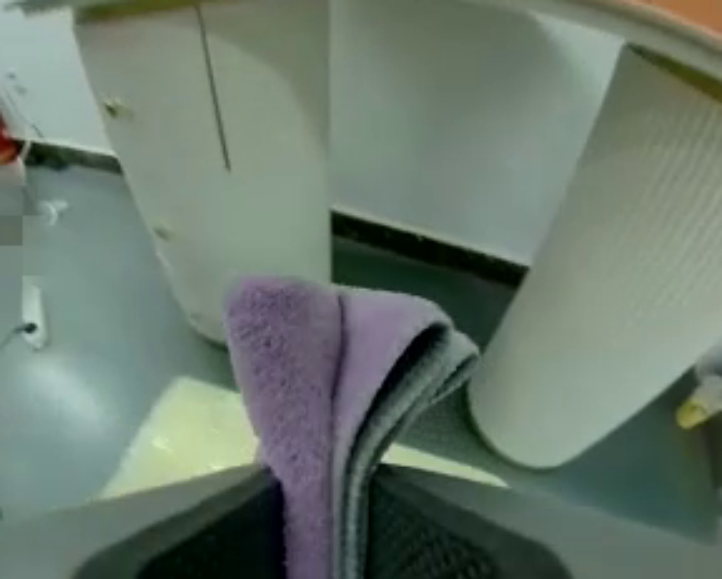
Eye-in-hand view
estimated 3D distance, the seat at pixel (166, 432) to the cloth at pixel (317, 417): 0.302 metres
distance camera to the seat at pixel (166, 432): 0.318 metres
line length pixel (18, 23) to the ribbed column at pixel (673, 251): 2.020 metres
